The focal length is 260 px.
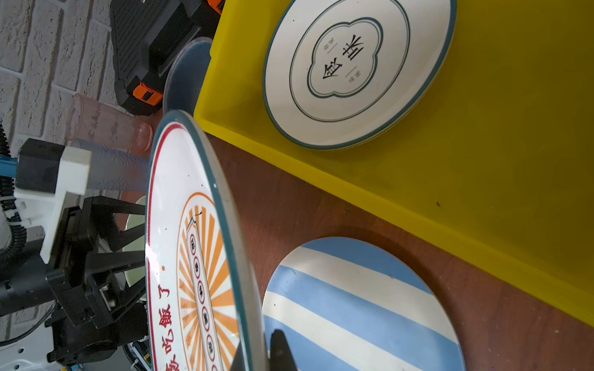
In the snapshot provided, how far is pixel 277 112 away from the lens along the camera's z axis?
0.32 metres

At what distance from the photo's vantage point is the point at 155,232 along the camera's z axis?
0.620 feet

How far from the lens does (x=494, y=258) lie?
153 mm

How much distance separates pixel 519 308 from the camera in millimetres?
221

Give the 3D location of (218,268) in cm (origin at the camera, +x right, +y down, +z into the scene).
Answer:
(-4.2, 4.1, 13.2)

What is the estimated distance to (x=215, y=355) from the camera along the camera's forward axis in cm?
13.4

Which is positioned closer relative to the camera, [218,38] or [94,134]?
[218,38]

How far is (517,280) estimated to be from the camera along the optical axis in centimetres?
14.7

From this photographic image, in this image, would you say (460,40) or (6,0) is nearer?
(460,40)

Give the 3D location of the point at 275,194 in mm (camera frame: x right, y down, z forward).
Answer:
(-32, 12, 350)

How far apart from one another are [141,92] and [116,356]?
0.53 metres

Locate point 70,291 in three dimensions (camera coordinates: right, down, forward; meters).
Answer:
(-0.191, 0.084, 0.193)

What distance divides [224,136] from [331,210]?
14.2cm

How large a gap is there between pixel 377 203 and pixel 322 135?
0.404 feet

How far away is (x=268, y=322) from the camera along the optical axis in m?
0.32

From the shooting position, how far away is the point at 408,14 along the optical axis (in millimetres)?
268

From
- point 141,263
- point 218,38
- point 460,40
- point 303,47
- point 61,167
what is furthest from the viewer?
point 303,47

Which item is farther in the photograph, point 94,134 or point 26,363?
point 94,134

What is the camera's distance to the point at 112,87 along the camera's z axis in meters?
0.61

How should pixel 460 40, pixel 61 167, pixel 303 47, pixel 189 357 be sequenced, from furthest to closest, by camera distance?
1. pixel 303 47
2. pixel 460 40
3. pixel 61 167
4. pixel 189 357

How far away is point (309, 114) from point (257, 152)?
95 millimetres

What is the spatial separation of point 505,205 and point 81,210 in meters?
0.38

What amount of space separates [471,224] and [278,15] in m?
0.30
